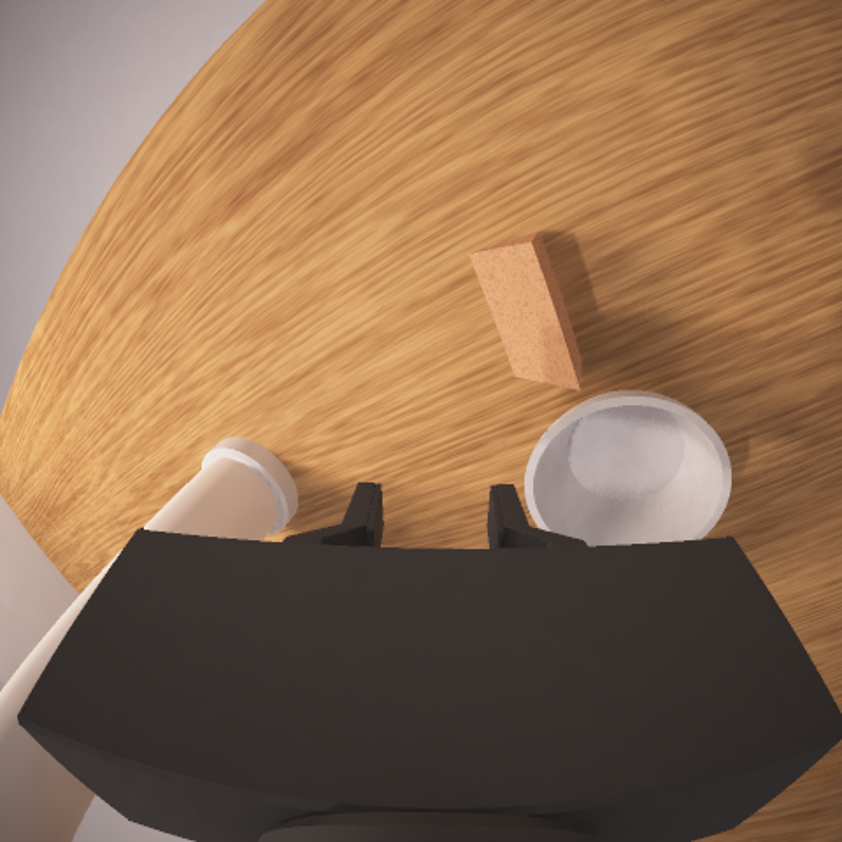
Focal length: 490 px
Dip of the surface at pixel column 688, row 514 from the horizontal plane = 69°
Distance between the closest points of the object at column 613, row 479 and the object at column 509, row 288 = 0.7 cm
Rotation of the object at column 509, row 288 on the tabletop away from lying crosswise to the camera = 66°
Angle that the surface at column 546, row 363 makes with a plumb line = 46°
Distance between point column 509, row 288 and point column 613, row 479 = 13.6 cm
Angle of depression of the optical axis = 55°
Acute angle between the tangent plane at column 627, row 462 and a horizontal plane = 0°
